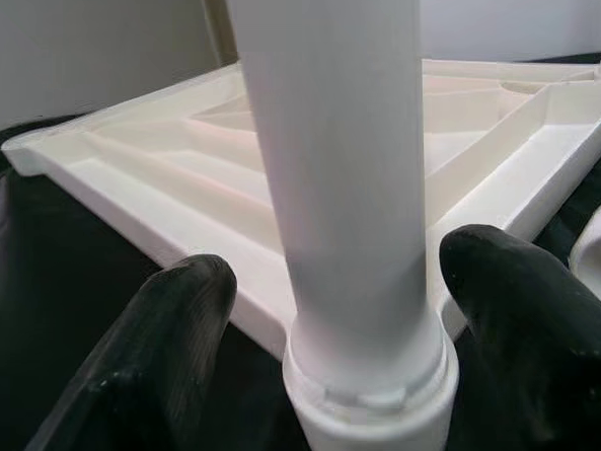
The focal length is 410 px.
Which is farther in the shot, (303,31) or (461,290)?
(461,290)

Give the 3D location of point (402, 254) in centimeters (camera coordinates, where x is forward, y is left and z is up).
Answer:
(8.3, -2.1, -0.6)

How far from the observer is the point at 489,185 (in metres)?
0.22

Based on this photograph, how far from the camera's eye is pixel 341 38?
62mm

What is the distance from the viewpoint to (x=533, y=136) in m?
0.26

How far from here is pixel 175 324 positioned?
0.07m

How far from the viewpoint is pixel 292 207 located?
7.8 centimetres

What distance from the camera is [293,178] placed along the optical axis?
0.07 metres

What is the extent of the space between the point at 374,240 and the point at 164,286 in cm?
4.1

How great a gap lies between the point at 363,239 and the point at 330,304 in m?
0.02

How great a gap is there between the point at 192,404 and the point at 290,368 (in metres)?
0.04

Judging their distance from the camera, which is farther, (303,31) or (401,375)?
(401,375)

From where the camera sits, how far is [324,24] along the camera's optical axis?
61mm

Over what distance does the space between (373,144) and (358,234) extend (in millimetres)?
17

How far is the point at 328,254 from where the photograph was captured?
80mm

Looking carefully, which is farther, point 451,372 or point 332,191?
point 451,372

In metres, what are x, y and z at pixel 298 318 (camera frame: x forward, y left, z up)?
(0.100, 0.000, -0.023)

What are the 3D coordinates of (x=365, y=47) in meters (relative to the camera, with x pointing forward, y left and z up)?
(0.063, -0.010, 0.028)

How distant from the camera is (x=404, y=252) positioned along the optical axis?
83mm

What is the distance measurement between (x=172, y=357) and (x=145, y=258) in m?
0.17

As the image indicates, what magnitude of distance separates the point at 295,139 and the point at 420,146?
0.083 ft
